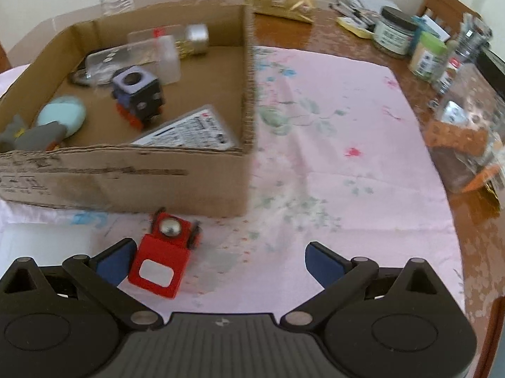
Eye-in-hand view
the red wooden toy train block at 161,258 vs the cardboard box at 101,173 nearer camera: red wooden toy train block
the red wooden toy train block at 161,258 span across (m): 0.025
